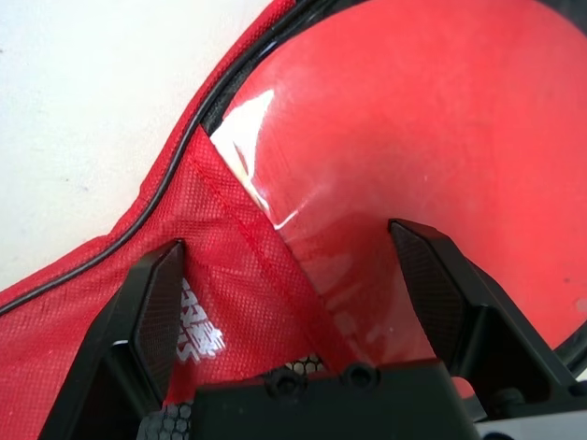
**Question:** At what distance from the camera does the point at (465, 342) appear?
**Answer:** Around 87mm.

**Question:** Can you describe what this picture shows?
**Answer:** A black gripper is held over a red fabric item with black edging, white printed characters and a glossy, rounded red section, all on a white surface.

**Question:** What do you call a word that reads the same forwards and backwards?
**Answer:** A palindrome

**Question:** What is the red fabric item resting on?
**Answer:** The red fabric item is lying on a white surface.

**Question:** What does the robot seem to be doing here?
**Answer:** The gripper seems to be reaching for a red fabric item, perhaps to pick it up.

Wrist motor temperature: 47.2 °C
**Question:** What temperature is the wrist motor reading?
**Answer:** The wrist motor is reading 47.2 °C.

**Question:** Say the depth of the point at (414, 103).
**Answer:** Around 135mm.

